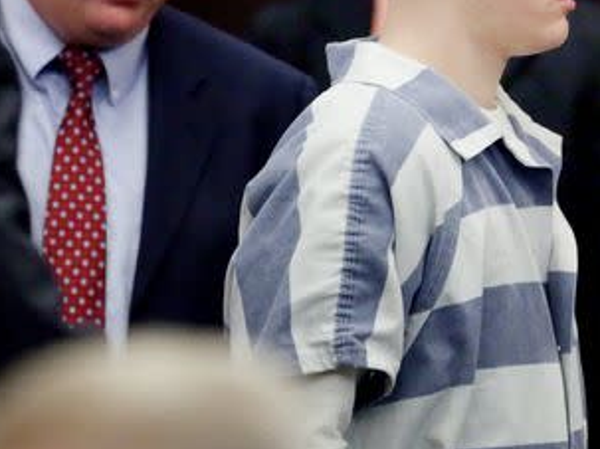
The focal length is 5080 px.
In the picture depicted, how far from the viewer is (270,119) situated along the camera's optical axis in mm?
6689

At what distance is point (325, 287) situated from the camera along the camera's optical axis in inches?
202

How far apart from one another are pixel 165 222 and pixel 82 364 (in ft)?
13.2

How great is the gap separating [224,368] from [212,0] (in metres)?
7.77

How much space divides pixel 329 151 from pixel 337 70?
0.33m

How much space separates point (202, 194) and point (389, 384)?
125 centimetres

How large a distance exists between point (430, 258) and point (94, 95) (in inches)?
57.2

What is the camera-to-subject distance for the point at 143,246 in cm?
634

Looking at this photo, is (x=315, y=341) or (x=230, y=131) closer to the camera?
(x=315, y=341)

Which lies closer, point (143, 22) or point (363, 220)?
point (363, 220)

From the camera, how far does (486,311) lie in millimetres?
5287

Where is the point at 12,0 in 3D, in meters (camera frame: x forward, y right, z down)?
(6.68, -0.38, -0.29)

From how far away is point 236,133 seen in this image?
259 inches

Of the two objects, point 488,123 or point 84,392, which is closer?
point 84,392

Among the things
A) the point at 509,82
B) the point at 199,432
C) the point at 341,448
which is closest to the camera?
the point at 199,432

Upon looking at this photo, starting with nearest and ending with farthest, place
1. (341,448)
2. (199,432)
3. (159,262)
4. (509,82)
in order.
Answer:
(199,432) < (341,448) < (159,262) < (509,82)

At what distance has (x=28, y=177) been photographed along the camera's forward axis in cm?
640

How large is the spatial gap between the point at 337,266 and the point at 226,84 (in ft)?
5.10

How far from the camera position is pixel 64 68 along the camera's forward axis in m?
6.61

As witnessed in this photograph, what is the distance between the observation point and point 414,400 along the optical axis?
5.23 m

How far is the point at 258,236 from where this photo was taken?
5.32 meters

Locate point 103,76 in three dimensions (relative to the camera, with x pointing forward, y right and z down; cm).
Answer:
(664, -26, -19)

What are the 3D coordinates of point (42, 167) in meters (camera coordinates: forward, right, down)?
(6.43, -0.33, -0.07)
